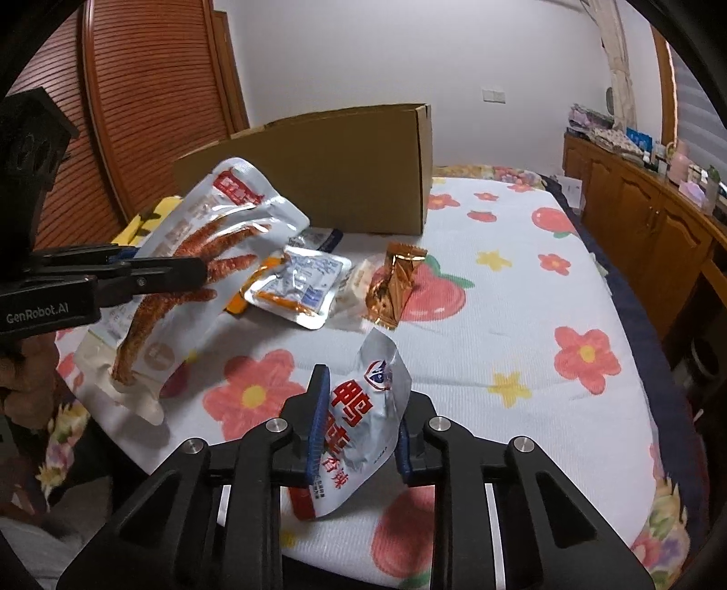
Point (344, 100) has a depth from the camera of 66.7 in.
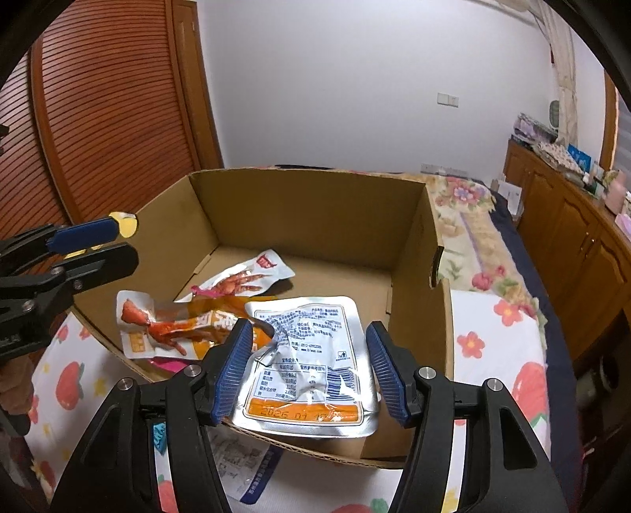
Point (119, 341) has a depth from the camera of 7.8 in.
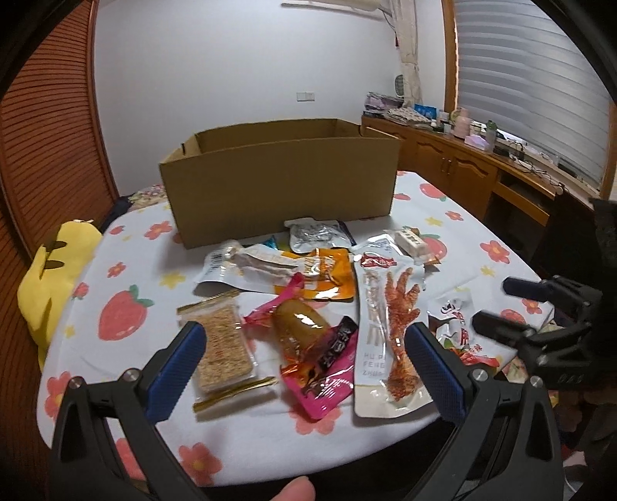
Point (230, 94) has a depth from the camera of 62.6 in.
